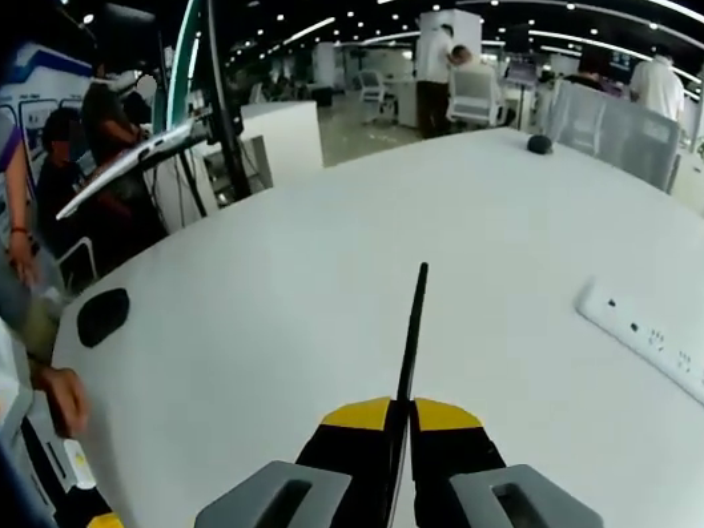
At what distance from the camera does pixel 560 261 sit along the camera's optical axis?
23.7 cm

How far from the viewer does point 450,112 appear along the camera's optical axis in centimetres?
239.7

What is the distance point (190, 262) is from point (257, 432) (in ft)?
0.796

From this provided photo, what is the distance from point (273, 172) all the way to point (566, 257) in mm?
1762

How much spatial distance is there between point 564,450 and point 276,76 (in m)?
5.638

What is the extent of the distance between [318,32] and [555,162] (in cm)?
548.1

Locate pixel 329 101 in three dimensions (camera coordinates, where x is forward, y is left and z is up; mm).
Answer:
(4636, 504, 2995)

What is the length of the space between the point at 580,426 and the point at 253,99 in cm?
416.9

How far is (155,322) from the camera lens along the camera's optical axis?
24.3 cm

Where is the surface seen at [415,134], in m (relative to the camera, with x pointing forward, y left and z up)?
(3.251, -0.769, 1.639)

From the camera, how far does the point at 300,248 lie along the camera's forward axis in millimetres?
308

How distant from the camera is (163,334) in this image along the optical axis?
229 millimetres

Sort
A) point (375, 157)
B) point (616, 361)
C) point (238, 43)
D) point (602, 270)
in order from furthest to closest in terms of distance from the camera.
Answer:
point (238, 43) → point (375, 157) → point (602, 270) → point (616, 361)

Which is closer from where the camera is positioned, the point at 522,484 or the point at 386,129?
the point at 522,484

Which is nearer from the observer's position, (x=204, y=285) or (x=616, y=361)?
(x=616, y=361)

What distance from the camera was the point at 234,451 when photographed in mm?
143

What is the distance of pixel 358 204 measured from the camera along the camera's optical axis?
0.372 meters

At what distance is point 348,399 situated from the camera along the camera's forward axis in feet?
0.550

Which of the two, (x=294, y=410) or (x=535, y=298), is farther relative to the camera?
(x=535, y=298)

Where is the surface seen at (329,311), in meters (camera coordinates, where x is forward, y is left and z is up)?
(0.231, 0.019, -0.039)

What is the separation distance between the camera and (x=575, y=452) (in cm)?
10.2

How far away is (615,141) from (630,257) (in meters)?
0.608

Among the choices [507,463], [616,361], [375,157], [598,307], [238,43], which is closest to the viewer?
[507,463]
